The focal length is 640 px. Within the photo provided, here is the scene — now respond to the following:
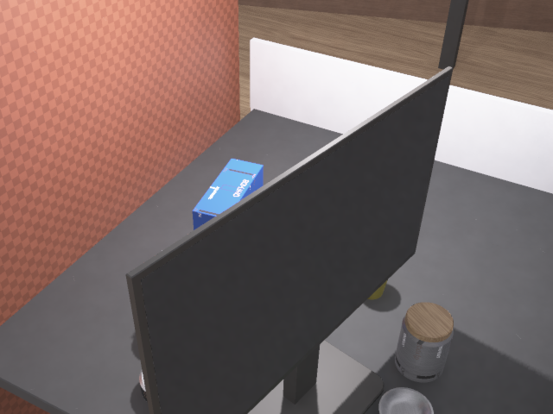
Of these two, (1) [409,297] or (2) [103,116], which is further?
(2) [103,116]

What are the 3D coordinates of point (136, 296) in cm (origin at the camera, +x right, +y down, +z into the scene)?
(-12.4, 7.9, 56.9)

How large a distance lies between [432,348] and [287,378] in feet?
0.76

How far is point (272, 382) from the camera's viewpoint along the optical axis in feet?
2.88

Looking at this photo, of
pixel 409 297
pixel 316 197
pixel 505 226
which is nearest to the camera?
pixel 316 197

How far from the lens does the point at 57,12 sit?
1.11 meters

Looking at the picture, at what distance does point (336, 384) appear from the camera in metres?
1.04

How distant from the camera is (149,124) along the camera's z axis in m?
1.46

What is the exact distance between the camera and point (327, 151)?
0.72 metres

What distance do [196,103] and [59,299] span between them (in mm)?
635

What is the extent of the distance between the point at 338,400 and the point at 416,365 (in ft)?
0.46

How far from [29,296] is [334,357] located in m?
0.62

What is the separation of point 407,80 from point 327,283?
789 mm

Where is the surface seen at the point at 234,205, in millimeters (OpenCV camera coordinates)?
(-42, -1, 637)

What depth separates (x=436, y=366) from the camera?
1.03 meters

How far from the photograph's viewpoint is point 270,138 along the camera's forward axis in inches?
65.22

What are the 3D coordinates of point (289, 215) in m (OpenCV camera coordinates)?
(0.014, 0.009, 0.717)

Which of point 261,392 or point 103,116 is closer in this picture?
point 261,392

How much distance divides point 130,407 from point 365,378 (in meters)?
0.38

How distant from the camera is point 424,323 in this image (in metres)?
1.00

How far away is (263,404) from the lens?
3.301 ft

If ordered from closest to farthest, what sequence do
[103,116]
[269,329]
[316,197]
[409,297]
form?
[316,197], [269,329], [409,297], [103,116]
